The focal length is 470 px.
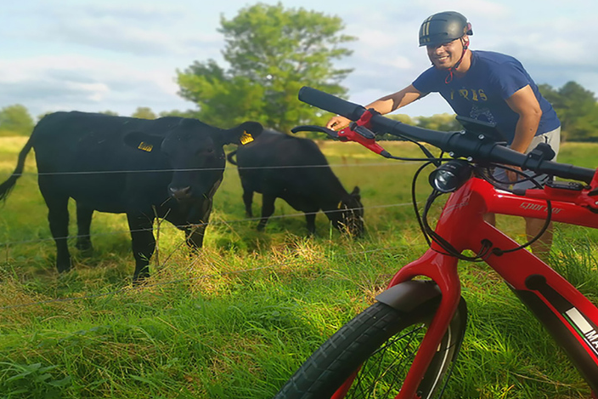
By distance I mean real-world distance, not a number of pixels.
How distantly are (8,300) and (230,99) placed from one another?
210 centimetres

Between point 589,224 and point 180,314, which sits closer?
point 589,224

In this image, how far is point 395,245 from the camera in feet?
13.7

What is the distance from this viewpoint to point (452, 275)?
1503mm

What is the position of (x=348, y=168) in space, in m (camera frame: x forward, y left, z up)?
(4.79, -0.50, 0.31)

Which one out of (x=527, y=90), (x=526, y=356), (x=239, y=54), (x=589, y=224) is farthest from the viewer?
(x=239, y=54)

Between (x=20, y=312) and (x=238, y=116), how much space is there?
6.69 ft

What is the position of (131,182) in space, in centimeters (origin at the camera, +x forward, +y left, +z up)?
(343, 122, 12)

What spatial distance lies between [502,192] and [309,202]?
121 inches

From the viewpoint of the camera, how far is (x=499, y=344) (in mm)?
2461

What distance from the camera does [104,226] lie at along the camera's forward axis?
3.51 m

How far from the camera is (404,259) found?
12.0 ft

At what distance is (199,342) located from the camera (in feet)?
7.93

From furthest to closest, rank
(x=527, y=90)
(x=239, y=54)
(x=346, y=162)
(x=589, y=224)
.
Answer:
(x=346, y=162) → (x=239, y=54) → (x=527, y=90) → (x=589, y=224)

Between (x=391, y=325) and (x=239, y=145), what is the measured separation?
253 cm

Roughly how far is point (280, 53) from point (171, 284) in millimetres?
2080

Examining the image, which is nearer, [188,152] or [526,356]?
[526,356]

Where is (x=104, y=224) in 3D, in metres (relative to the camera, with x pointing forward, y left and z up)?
(3.50, 1.45, -0.18)

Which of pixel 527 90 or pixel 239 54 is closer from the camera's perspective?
pixel 527 90

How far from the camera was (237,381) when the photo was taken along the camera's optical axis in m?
2.17

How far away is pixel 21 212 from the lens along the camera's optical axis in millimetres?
3382

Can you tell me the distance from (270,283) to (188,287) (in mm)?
554

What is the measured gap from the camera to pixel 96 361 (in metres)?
2.31
